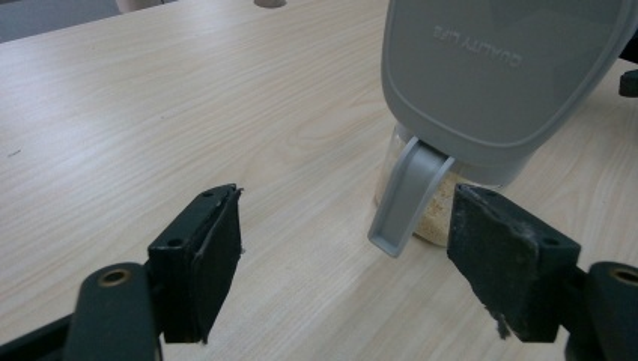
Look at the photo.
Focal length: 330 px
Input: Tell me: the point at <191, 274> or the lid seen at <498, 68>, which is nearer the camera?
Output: the point at <191, 274>
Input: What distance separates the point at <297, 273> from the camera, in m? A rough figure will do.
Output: 0.20 m
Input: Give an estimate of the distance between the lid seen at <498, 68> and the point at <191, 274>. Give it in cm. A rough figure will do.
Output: 12 cm
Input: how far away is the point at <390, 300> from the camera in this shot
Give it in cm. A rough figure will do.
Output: 20 cm
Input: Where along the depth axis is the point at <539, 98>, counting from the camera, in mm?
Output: 110 mm
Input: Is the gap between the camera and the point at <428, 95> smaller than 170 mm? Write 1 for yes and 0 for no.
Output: 1
